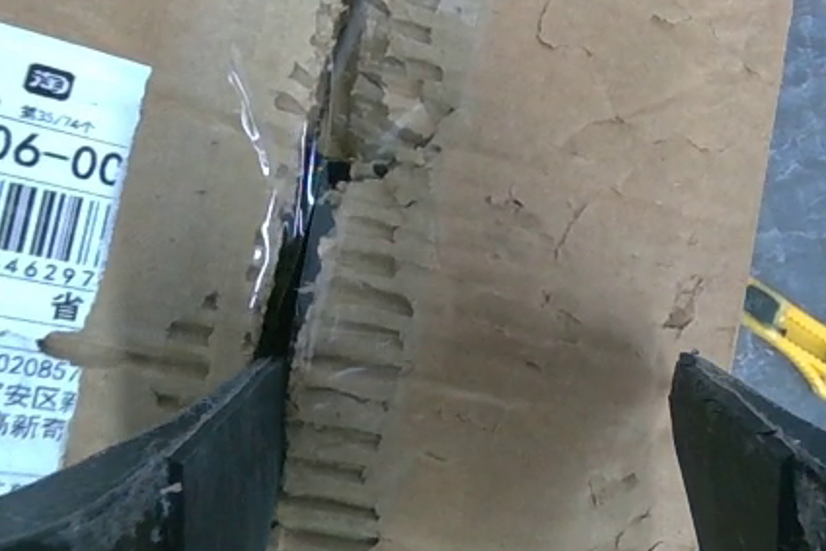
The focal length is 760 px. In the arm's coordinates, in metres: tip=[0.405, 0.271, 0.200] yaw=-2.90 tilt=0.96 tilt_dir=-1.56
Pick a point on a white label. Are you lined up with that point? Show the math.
White label: at (2, 127)
Where the gripper would land if lowered vertically: (479, 378)
Gap right in the picture: about -0.080 m
Gap up in the picture: about 0.042 m
Picture right, in the arm's axes = (cos(yaw), sin(yaw)) = (cos(-2.90), sin(-2.90)) = (-0.971, -0.239)
Picture up, in the arm's axes = (-sin(yaw), cos(yaw)) = (0.239, -0.971)
Move = gap right * picture right + gap up * picture up = -0.080 * (-0.971, -0.239) + 0.042 * (0.239, -0.971) = (0.088, -0.022) m
New position = tip + move = (0.405, 0.271) + (0.088, -0.022) = (0.493, 0.249) m
Length of the move = sqrt(0.088^2 + (-0.022)^2) = 0.091 m
Lined up (within 0.02 m)? 0.091 >= 0.02, so no
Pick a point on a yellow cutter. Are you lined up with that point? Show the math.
Yellow cutter: at (817, 351)
Where the gripper would land if lowered vertically: (479, 378)
Gap right in the picture: about 0.241 m
Gap up in the picture: about -0.008 m (measured parallel to the ground, though from here the point appears above the landing spot)
Picture right, in the arm's axes = (cos(yaw), sin(yaw)) = (cos(-2.90), sin(-2.90)) = (-0.971, -0.239)
Picture up, in the arm's axes = (-sin(yaw), cos(yaw)) = (0.239, -0.971)
Move = gap right * picture right + gap up * picture up = 0.241 * (-0.971, -0.239) + (-0.008) * (0.239, -0.971) = (-0.236, -0.050) m
New position = tip + move = (0.405, 0.271) + (-0.236, -0.050) = (0.169, 0.221) m
Length of the move = sqrt((-0.236)^2 + (-0.050)^2) = 0.241 m
Lined up (within 0.02 m)? 0.241 >= 0.02, so no
